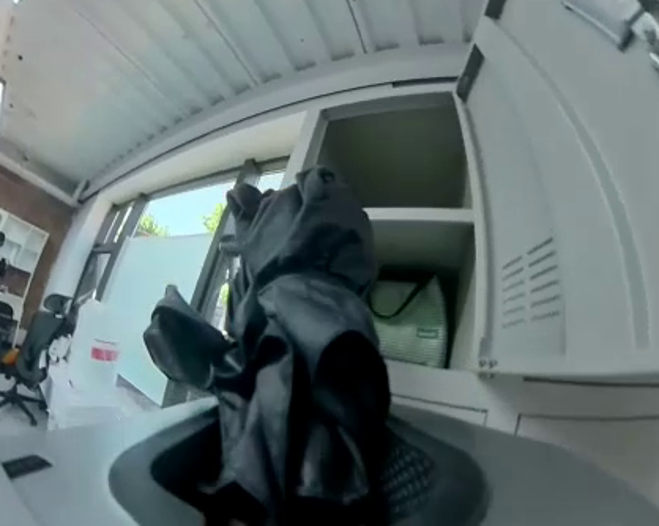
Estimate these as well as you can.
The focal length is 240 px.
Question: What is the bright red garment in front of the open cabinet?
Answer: The garment is black, not red.

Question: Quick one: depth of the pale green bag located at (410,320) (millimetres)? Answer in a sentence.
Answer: The estimated depth of the pale green bag located at (410,320) from the camera is 432 mm.

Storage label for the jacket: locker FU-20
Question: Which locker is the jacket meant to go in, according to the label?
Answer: Locker FU-20

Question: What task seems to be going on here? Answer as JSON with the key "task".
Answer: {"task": "handling a dark garment near an open locker"}

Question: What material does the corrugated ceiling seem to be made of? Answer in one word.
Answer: Metal

